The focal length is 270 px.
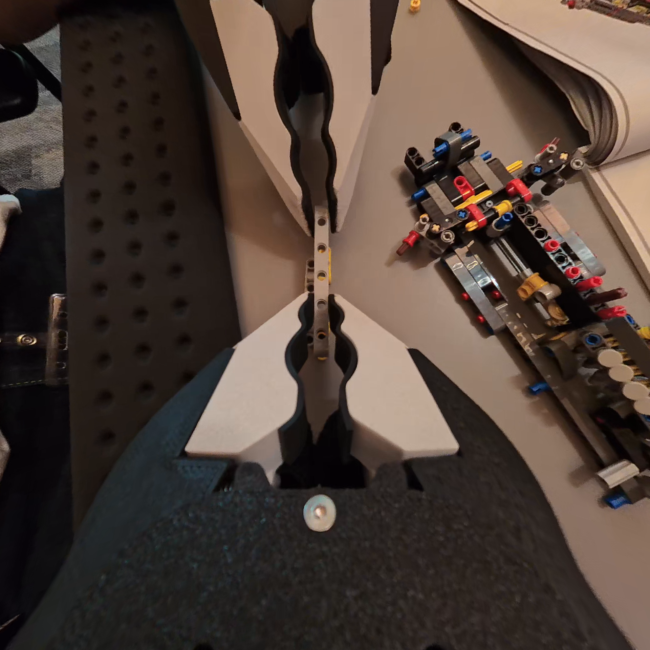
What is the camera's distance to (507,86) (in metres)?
0.195

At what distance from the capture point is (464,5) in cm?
21.1

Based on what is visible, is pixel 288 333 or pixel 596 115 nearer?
pixel 288 333

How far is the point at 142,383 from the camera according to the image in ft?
0.492

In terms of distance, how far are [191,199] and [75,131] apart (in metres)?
0.101

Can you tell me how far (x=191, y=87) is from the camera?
19.3 cm

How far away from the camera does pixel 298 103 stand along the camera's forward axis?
203 mm

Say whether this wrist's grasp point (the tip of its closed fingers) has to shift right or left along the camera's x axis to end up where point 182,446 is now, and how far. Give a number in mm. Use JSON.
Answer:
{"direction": "left", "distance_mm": 33}

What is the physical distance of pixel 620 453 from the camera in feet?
0.456

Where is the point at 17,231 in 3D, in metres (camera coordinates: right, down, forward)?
(-0.289, -0.088, 0.256)

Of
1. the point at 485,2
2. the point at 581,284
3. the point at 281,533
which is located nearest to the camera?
the point at 281,533

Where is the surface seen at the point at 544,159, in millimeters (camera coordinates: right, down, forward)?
(123, -92, 153)

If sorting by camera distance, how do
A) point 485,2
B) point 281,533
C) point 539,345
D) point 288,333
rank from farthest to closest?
1. point 485,2
2. point 539,345
3. point 288,333
4. point 281,533

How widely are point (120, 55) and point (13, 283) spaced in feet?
0.650

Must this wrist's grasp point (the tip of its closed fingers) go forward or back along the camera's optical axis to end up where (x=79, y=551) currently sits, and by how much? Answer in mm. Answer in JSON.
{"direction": "back", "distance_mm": 104}

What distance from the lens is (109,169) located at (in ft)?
0.582

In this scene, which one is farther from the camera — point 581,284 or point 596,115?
point 596,115

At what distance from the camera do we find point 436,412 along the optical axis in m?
0.073

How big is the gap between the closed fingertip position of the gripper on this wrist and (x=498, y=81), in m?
0.209

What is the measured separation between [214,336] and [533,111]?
262 mm

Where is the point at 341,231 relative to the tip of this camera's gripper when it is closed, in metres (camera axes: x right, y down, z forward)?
(0.012, -0.047, 0.031)

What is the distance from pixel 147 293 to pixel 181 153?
0.095 meters

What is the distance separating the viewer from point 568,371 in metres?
0.145

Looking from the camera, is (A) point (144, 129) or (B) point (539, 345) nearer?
(B) point (539, 345)

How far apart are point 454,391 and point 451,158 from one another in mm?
154

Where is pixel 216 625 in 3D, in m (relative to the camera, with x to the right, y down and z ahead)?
(-0.015, 0.042, 0.038)

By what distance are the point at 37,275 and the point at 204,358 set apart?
0.707 feet
